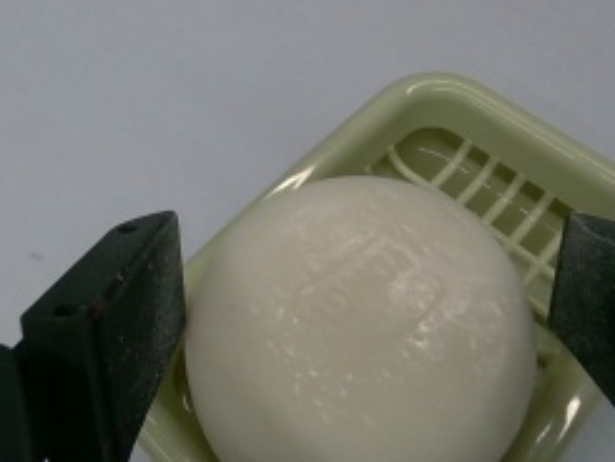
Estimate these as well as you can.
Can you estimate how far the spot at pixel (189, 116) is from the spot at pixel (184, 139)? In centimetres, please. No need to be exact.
I get 1cm.
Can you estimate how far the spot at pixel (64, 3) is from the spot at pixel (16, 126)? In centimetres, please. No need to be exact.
I get 6cm.
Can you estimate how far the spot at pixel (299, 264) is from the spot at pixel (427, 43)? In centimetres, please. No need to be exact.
I get 13cm.
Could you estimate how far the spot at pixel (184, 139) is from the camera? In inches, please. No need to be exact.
That's 7in.
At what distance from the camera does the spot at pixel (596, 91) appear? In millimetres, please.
The camera is 186mm from the spot at pixel (596, 91).
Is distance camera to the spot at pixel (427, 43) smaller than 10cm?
no
